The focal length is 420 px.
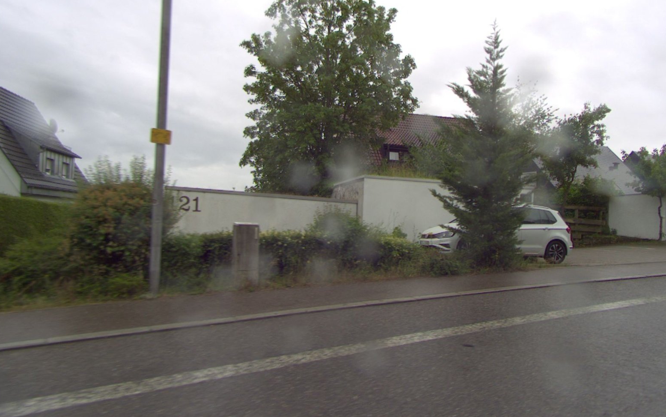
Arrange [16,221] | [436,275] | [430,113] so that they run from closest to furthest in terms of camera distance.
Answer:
[436,275]
[430,113]
[16,221]

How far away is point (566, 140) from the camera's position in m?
20.2

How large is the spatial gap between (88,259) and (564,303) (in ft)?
24.2

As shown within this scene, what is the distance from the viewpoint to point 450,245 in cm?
1023

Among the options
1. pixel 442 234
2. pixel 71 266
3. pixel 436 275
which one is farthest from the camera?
pixel 442 234

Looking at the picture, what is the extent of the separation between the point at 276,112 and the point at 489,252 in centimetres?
1073

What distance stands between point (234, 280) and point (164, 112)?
2.72 metres

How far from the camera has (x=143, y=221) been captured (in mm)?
6457

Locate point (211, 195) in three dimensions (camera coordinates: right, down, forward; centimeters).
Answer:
(-358, -37, 1233)

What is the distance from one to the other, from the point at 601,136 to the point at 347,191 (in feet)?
49.3

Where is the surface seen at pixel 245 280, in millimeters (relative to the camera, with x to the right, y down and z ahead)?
(-1428, 1125, 6892)

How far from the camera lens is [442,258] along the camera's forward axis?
352 inches

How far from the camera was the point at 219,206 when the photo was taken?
488 inches

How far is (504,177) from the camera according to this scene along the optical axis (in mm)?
9675

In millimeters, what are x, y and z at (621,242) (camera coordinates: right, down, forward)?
(13466, 1544, 19809)

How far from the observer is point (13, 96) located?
26428 millimetres

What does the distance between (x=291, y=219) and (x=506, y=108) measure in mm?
6640

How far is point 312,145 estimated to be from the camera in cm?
2045

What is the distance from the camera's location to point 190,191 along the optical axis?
40.0 feet

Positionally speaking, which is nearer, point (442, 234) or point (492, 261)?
point (492, 261)

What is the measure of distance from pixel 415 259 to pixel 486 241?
1.77 m

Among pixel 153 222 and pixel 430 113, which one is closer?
pixel 153 222
